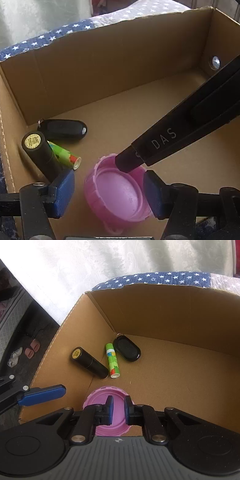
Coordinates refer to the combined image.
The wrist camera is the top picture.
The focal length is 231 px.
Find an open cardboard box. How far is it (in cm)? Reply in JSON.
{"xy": [108, 56], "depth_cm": 26.8}
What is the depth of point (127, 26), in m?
0.248
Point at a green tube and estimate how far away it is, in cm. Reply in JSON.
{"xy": [66, 156], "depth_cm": 24.4}
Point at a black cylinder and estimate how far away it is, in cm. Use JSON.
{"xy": [42, 154], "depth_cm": 19.2}
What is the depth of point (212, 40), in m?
0.301
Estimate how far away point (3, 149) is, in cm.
14.6
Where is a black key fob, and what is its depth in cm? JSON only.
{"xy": [63, 128], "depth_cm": 26.8}
